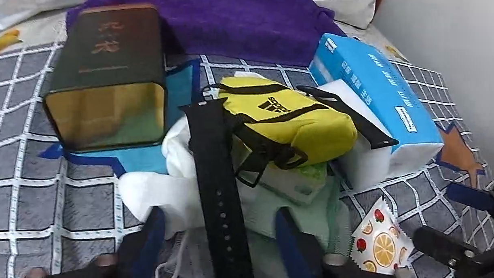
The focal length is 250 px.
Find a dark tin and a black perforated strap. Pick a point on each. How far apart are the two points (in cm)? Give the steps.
Dark tin: pixel (107, 86), depth ≈ 12.8 cm
Black perforated strap: pixel (220, 191), depth ≈ 13.2 cm
Offset in the image plane ≈ 8.7 cm
Depth offset = 13.2 − 12.8 = 0.4 cm
Straight-line distance = √(offset in the image plane² + depth offset²) = √(8.7² + 0.4²) = 8.7 cm
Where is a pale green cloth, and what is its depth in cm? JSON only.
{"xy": [264, 219], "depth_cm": 14.1}
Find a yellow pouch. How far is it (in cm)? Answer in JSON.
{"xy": [289, 122], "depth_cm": 12.2}
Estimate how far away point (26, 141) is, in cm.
15.2
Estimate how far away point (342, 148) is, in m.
0.131
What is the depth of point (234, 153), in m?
0.140
